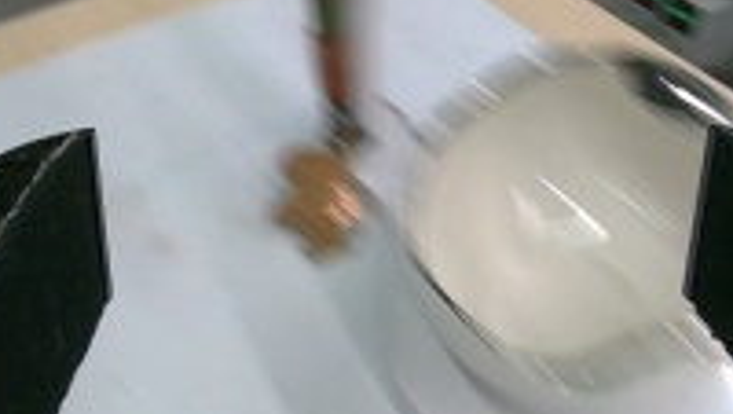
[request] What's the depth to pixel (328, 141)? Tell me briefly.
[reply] Along the camera's viewing axis, pixel (328, 141) is 16.4 in out.
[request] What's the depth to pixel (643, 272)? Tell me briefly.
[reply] Along the camera's viewing axis, pixel (643, 272) is 12.1 in out.
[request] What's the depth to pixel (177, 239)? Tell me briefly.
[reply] Along the camera's viewing axis, pixel (177, 239) is 15.0 in out.
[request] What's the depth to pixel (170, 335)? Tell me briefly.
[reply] Along the camera's viewing axis, pixel (170, 335) is 13.6 in out.
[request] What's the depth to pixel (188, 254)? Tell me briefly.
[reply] Along the camera's viewing axis, pixel (188, 254) is 14.7 in out.
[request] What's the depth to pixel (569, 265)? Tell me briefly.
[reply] Along the camera's viewing axis, pixel (569, 265) is 12.7 in out.
